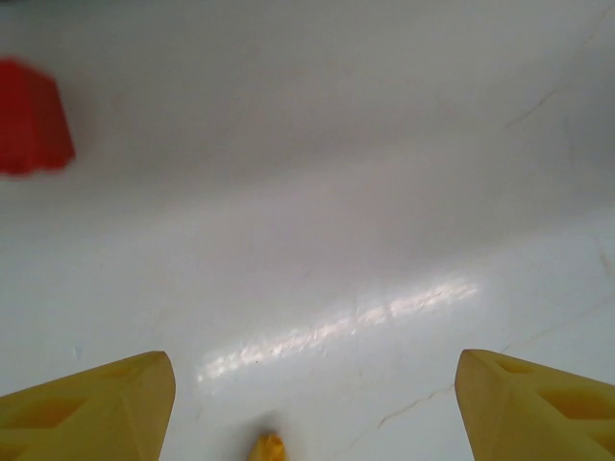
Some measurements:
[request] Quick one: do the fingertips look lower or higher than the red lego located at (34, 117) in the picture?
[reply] lower
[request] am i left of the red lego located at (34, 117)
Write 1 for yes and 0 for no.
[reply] 0
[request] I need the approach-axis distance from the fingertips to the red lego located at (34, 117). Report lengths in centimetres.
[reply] 9.0cm
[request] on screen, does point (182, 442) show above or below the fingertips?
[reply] below
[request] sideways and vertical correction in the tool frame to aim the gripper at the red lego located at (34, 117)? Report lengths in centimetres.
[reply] 11.6cm to the left, then 4.7cm up
